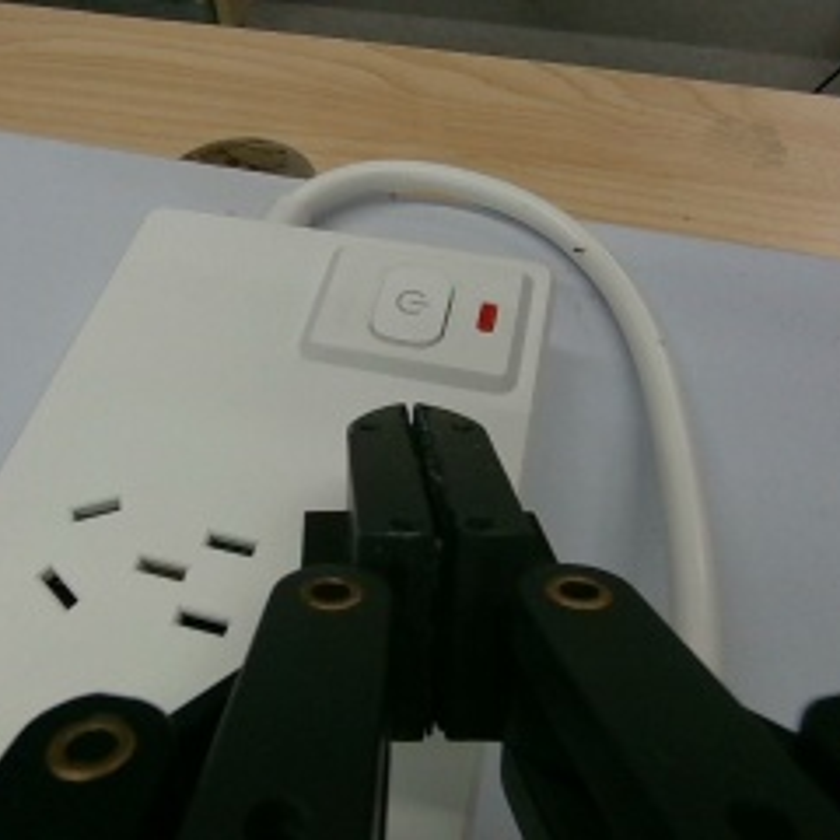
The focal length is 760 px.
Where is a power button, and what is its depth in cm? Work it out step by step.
Position in the image: (414, 295)
Edge pixels: (381, 297), (445, 313)
Size in pixels = √((445 − 381)² + (313 − 297)²) = 66 px
True size ≈ 1.2 cm
Depth = focal length × true size / size in pixels = 760 × 1.2 / 66 = 13.8 cm
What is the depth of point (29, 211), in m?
0.199
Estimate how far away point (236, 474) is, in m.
0.124
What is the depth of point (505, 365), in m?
0.132
